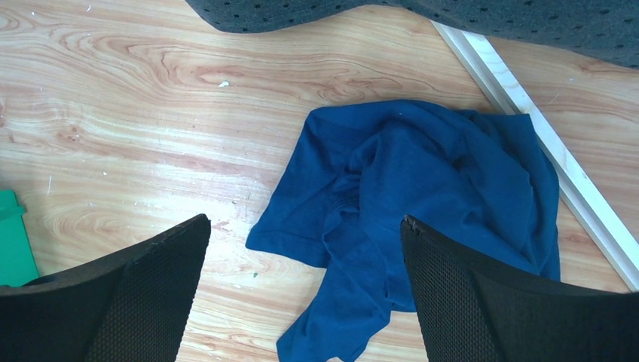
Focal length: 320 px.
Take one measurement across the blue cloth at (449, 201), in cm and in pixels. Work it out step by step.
Real size: about 26.8 cm
Edge pixels: (274, 252), (553, 171)
Apparent size = sqrt((553 - 274)^2 + (252 - 171)^2) = 291 px
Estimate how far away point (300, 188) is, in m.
0.323
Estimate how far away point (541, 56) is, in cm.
30.2
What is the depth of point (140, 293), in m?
0.091
